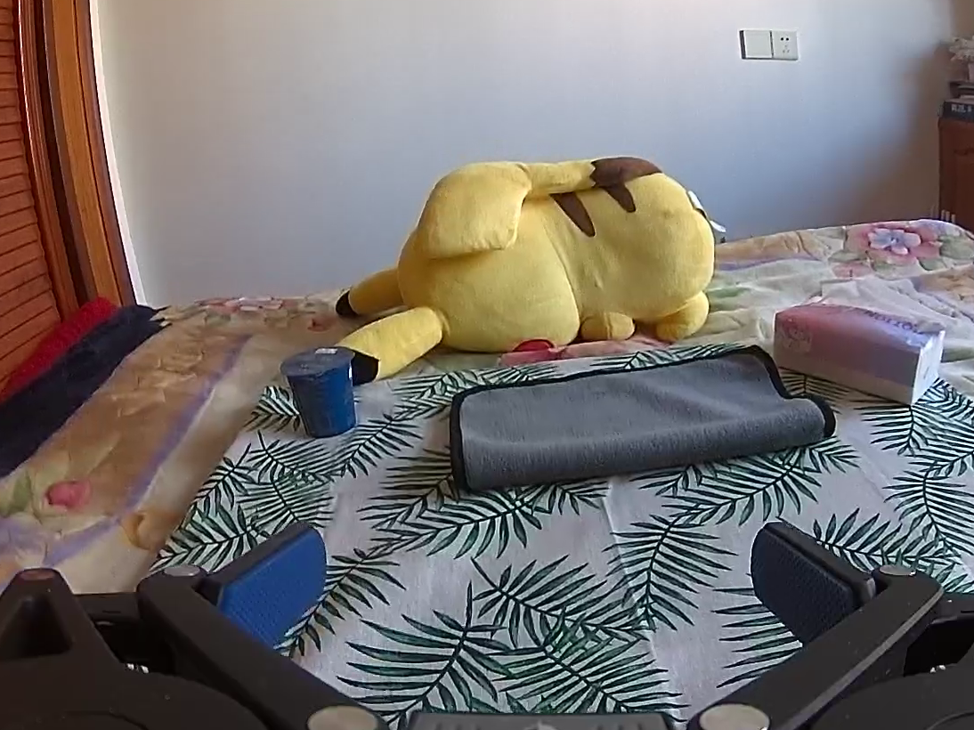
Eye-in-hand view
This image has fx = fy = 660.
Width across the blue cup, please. 5.3 cm
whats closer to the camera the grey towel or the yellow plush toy the grey towel
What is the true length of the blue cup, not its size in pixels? 7.7 cm
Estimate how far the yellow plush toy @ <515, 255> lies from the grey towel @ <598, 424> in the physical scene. 27.5 cm
